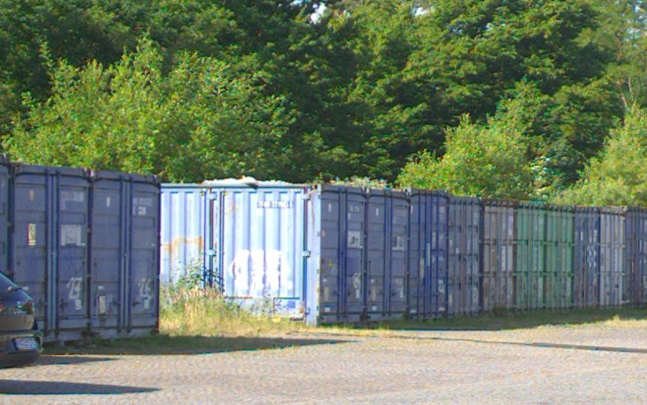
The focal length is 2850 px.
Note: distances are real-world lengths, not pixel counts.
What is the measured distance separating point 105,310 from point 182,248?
2.93 meters

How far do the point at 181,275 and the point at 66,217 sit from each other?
413cm

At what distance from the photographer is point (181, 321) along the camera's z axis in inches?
1756

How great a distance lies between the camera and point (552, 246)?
63878 millimetres

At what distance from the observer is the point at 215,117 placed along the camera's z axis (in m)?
62.4

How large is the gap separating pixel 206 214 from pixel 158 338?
896 cm

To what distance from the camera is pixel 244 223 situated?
52.1 metres

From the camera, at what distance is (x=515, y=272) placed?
2412 inches

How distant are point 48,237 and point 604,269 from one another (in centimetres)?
2964

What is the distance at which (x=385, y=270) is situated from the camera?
53.5 metres

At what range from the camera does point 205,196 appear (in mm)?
52409

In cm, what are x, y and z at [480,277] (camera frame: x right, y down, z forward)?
(326, 152, 5903)

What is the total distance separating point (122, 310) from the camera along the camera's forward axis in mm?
42558

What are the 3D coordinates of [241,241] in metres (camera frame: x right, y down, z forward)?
(-1.48, 0.71, 52.07)

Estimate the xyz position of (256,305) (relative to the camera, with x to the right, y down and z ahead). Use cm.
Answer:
(-120, 184, 5183)

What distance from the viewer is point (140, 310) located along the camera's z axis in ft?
142
